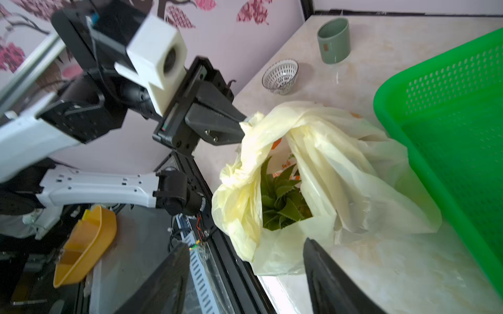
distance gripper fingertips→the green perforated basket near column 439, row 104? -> Estimated at 44.9 cm.
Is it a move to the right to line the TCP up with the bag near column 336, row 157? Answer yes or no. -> Yes.
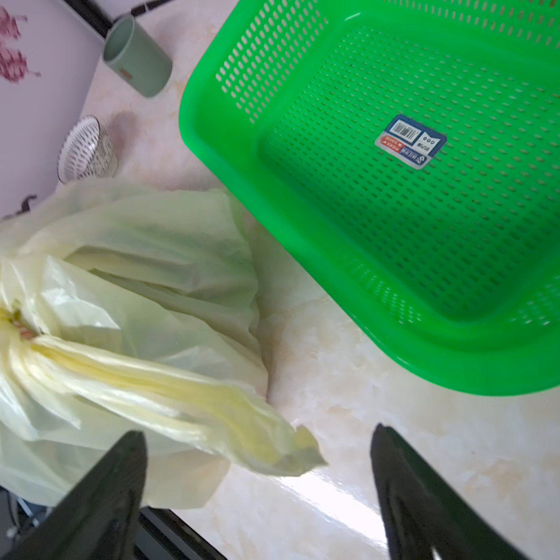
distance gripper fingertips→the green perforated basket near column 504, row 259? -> Estimated at 23.8 cm.
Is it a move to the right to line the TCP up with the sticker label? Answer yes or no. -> Yes.
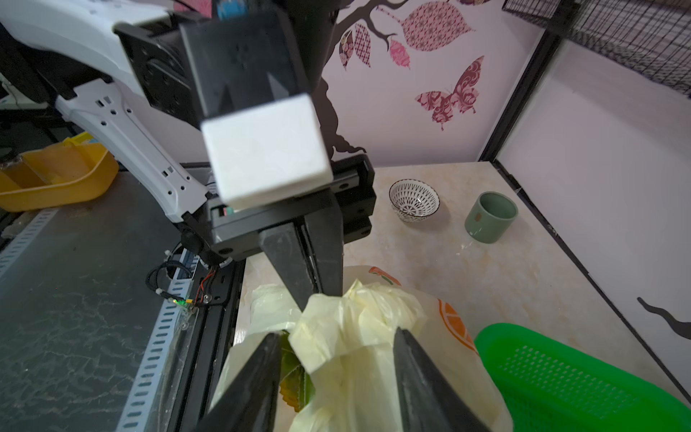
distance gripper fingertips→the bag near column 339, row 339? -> Estimated at 0.8 cm.
